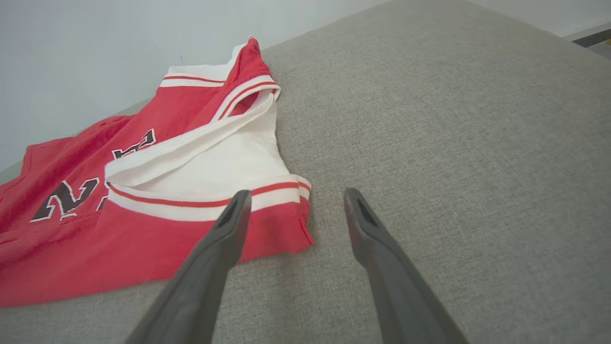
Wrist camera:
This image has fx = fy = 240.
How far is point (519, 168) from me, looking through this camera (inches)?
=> It's about 5.2 in away.
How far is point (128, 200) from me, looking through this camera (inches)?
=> It's about 6.9 in away.
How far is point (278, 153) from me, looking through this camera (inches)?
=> It's about 7.2 in away.
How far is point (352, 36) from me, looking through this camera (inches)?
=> It's about 11.3 in away.
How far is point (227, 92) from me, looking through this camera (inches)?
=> It's about 8.7 in away.
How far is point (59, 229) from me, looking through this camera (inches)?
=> It's about 7.9 in away.
